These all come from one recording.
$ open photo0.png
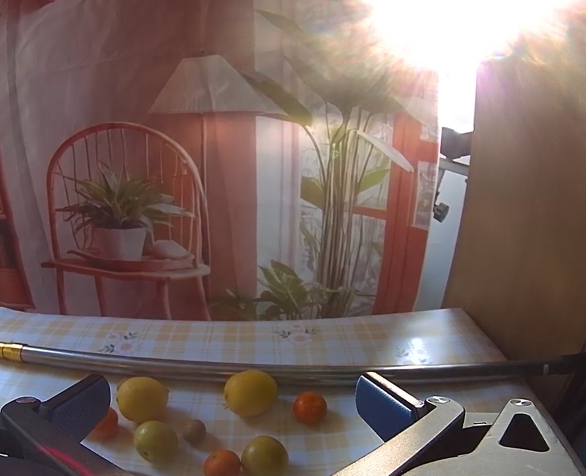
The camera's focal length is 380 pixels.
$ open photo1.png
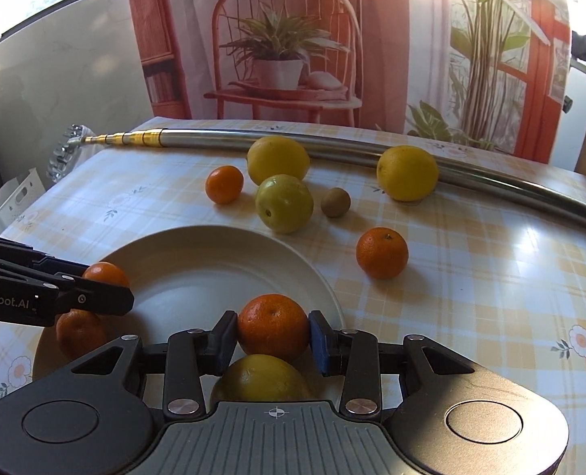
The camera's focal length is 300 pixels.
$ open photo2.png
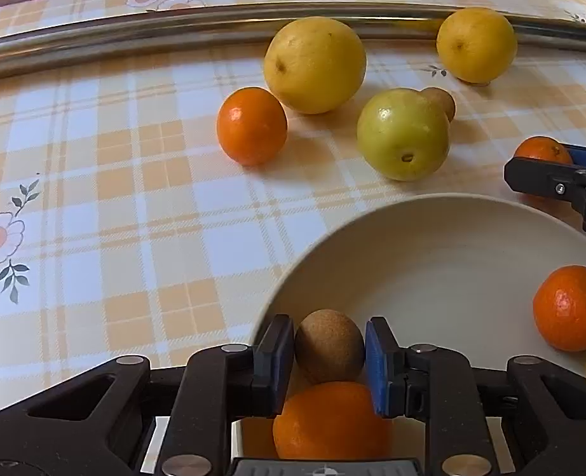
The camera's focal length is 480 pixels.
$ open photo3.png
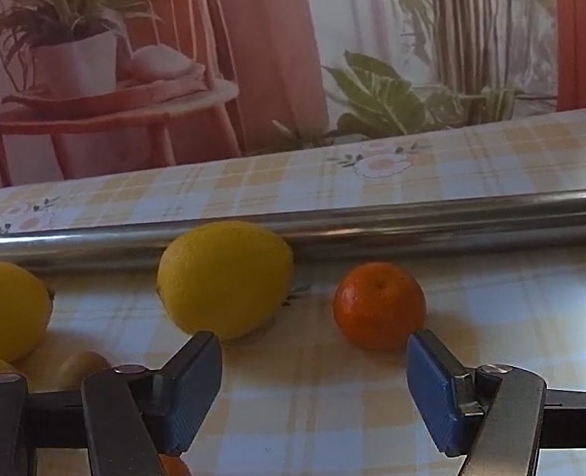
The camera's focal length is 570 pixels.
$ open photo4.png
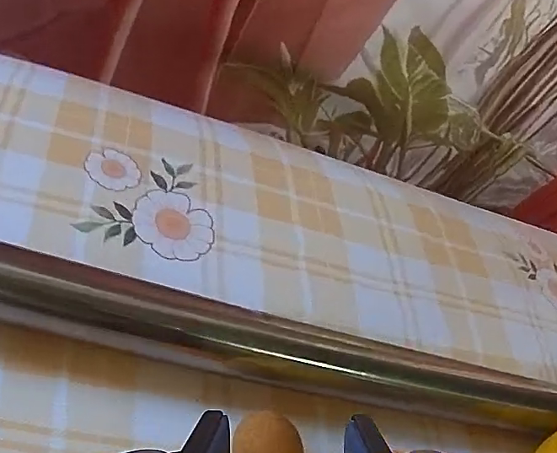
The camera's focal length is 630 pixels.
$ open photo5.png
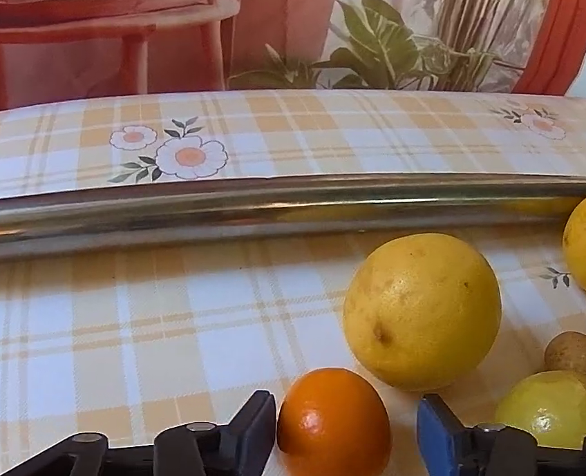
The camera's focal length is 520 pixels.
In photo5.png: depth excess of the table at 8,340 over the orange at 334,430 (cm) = 3.9
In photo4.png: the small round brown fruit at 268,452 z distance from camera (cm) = 21.2
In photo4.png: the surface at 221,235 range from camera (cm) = 29.3
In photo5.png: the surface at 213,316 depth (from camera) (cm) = 20.1
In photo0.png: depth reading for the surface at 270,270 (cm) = 86.9
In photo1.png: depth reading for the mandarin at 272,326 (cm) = 12.6
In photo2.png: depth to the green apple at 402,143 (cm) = 22.0
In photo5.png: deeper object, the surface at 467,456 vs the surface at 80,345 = surface at 80,345
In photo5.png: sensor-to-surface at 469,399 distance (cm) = 18.7
